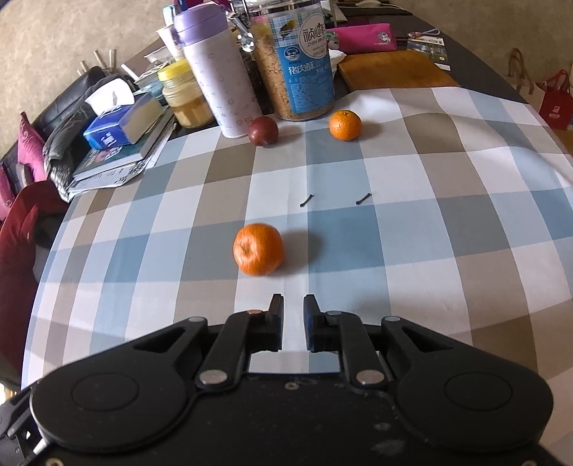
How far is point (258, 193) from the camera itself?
0.280 m

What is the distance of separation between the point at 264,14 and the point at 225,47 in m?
0.063

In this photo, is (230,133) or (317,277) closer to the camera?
(317,277)

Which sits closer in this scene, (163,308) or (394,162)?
(163,308)

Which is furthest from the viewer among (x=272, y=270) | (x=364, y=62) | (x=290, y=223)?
(x=364, y=62)

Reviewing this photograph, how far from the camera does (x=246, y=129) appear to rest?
335 millimetres

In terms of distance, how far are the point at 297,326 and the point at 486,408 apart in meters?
0.168

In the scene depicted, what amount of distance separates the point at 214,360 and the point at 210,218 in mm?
232

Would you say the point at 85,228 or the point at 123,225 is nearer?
the point at 123,225

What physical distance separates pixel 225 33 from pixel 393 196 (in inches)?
10.18

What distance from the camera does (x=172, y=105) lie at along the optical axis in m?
0.352

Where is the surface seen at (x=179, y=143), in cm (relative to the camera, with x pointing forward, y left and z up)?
(38.1, 18.0, 14.5)

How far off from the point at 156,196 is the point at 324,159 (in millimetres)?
223

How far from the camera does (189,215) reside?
0.941 feet

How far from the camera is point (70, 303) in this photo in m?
0.263

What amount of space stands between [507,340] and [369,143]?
0.247m

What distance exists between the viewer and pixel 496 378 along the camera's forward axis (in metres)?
0.045

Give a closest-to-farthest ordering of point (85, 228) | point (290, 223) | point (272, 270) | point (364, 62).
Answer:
point (272, 270), point (290, 223), point (85, 228), point (364, 62)

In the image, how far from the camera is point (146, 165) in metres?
0.373

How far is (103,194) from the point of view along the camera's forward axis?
37.2cm

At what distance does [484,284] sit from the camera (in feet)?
0.578

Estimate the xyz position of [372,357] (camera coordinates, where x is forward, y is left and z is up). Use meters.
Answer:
(0.063, -0.021, -0.032)

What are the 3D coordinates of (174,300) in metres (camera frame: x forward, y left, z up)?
(0.232, 0.113, -0.063)
